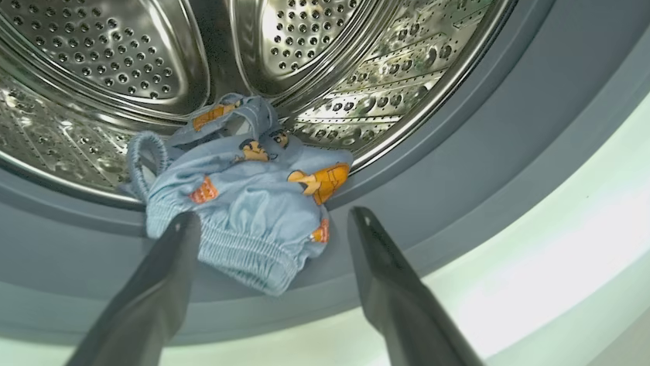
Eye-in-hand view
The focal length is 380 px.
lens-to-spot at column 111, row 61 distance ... 17 inches.
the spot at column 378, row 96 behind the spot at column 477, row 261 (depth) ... 10 inches.
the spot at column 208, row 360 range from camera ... 7 inches.
